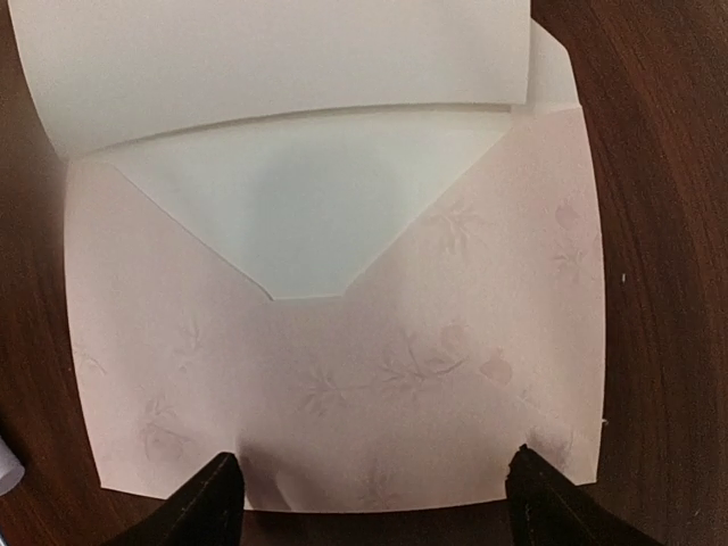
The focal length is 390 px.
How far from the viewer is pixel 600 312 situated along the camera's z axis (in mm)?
93

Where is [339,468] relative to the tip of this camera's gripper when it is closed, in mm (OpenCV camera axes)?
(-10, -1, 3)

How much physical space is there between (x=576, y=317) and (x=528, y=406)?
1.06 inches

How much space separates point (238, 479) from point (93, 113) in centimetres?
11.5

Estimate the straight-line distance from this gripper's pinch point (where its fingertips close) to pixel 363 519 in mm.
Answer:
17

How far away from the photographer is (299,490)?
0.095m

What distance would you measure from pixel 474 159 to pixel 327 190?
0.039m

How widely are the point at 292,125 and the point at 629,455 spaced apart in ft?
0.458

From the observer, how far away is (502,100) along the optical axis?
9.3 cm

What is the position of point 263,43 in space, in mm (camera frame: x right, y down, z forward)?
(-27, -57, 82)

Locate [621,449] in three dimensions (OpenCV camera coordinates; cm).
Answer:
(7.7, 5.5, 9.2)

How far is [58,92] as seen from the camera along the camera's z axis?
3.27 inches

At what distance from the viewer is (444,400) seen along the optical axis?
94 mm

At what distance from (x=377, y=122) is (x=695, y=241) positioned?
0.106 m

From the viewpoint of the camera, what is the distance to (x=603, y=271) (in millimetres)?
93

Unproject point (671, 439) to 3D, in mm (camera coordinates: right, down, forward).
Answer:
(99, 55, 91)

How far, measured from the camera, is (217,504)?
75 mm

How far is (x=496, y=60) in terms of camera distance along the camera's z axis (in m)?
0.086

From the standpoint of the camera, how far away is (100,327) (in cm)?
9.8

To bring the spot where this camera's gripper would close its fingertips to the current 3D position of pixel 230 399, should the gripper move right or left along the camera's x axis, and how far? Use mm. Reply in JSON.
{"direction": "left", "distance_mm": 39}

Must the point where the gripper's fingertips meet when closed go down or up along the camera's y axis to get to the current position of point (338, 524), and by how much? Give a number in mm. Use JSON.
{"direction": "down", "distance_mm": 19}

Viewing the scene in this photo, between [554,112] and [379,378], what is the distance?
0.286 ft
